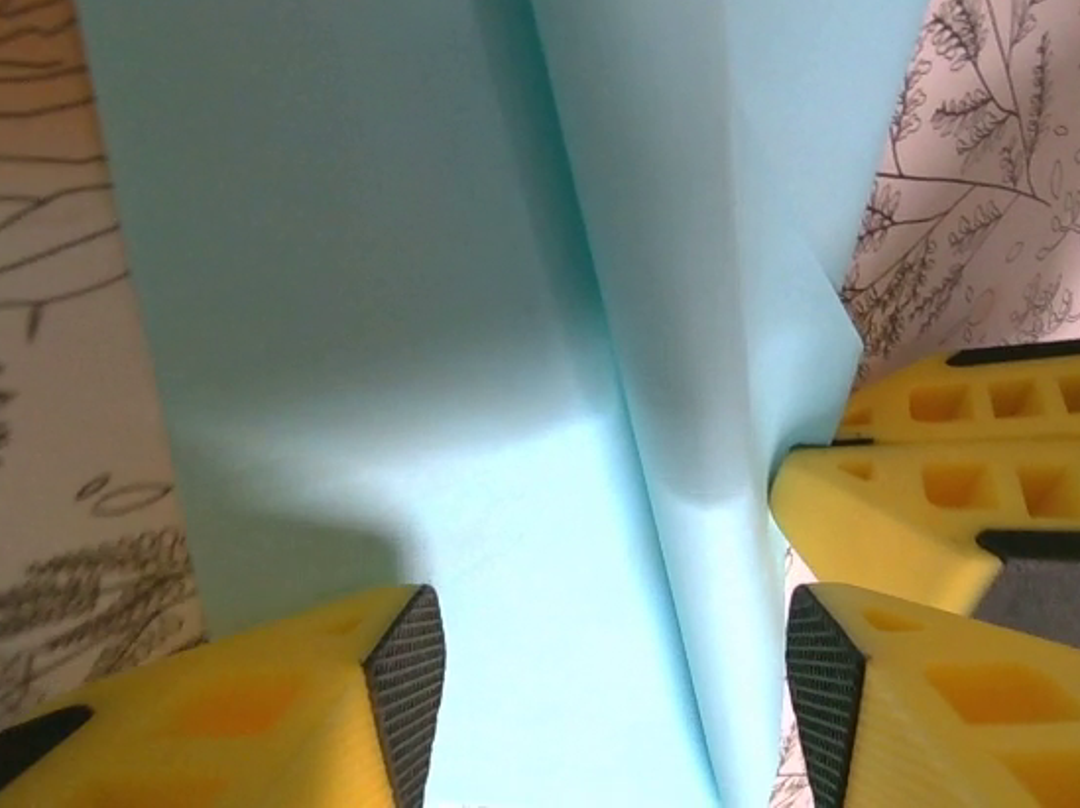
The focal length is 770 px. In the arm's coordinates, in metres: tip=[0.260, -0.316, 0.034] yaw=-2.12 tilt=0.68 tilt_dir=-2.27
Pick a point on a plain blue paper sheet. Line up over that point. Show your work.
Plain blue paper sheet: at (402, 394)
Spot straight below the gripper: (533, 534)
Offset right in the image: about -0.014 m
Offset up in the image: about 0.030 m
Image right, in the arm's axes = (cos(yaw), sin(yaw)) = (cos(-2.12), sin(-2.12)) = (-0.522, -0.853)
Image up, in the arm's axes = (-sin(yaw), cos(yaw)) = (0.853, -0.522)
Move = offset right * image right + offset up * image up = -0.014 * (-0.522, -0.853) + 0.030 * (0.853, -0.522) = (0.033, -0.004) m
New position = tip + move = (0.260, -0.316) + (0.033, -0.004) = (0.293, -0.320) m
Distance to move = sqrt(0.033^2 + (-0.004)^2) = 0.033 m
Lined up before the move (within 0.02 m)? 0.033 >= 0.02, so no
